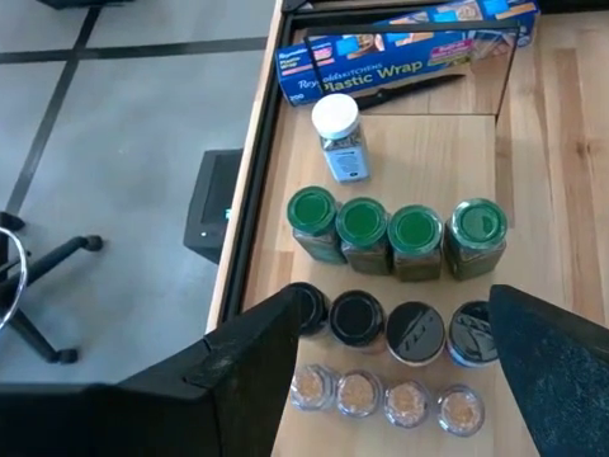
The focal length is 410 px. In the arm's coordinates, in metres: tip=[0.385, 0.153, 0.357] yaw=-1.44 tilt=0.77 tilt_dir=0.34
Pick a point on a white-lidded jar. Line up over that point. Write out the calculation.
White-lidded jar: pixel (335, 113)
Spot straight below the gripper: (431, 376)
Offset right in the image ≈ -0.069 m
Offset up in the image ≈ 0.232 m
Image right, in the arm's axes = (cos(yaw), sin(yaw)) = (cos(-1.44), sin(-1.44)) = (0.130, -0.991)
Image up, in the arm's axes = (-sin(yaw), cos(yaw)) = (0.991, 0.130)
Move = offset right × image right + offset up × image up = -0.069 × (0.130, -0.991) + 0.232 × (0.991, 0.130) = (0.221, 0.099) m
Target = tip + move = (0.385, 0.153) + (0.221, 0.099) = (0.606, 0.252) m
Length of the move = √(0.221² + 0.099²) = 0.242 m
Already lined up (within 0.02 m)? 0.242 ≥ 0.02, so no
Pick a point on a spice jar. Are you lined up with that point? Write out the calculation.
Spice jar: pixel (415, 227)
Spot straight below the gripper: (431, 376)
Offset right in the image ≈ -0.002 m
Offset up in the image ≈ 0.109 m
Image right, in the arm's axes = (cos(yaw), sin(yaw)) = (cos(-1.44), sin(-1.44)) = (0.130, -0.991)
Image up, in the arm's axes = (-sin(yaw), cos(yaw)) = (0.991, 0.130)
Move = offset right × image right + offset up × image up = -0.002 × (0.130, -0.991) + 0.109 × (0.991, 0.130) = (0.108, 0.016) m
Target = tip + move = (0.385, 0.153) + (0.108, 0.016) = (0.493, 0.169) m
Length of the move = √(0.108² + 0.016²) = 0.109 m
Lined up (within 0.02 m)? 0.109 ≥ 0.02, so no
